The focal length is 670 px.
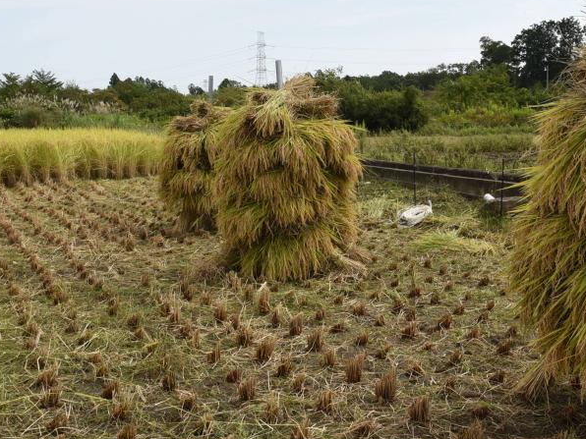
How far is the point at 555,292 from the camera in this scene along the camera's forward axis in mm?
3024

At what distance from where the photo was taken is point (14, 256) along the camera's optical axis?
6766 mm

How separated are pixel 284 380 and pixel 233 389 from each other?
0.96ft

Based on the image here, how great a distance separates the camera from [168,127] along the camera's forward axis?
9.09m

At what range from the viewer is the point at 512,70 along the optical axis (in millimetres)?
43418

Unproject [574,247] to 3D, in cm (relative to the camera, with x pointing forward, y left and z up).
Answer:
(289, -123, -12)

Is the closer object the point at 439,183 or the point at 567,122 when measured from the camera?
the point at 567,122

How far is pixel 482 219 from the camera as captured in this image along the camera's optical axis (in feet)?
26.0

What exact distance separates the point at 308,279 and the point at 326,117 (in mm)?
1597

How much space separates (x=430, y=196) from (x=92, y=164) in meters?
7.82

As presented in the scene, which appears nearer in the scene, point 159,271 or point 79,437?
point 79,437

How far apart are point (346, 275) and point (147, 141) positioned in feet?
33.6

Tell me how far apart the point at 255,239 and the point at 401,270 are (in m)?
1.33

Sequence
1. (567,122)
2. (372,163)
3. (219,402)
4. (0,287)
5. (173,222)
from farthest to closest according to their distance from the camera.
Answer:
(372,163)
(173,222)
(0,287)
(219,402)
(567,122)

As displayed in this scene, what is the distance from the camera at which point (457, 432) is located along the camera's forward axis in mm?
3130

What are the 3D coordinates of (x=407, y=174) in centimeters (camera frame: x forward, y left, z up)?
(1112, -192, 76)

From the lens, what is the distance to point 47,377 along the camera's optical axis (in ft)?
12.3

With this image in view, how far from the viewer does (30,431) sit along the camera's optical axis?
3240 mm

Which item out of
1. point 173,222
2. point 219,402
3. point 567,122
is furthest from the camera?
point 173,222

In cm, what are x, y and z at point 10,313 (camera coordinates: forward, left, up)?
(497, 205, -68)

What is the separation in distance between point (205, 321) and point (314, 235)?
1.53 meters

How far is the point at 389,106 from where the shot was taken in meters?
22.8

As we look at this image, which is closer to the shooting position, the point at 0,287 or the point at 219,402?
the point at 219,402
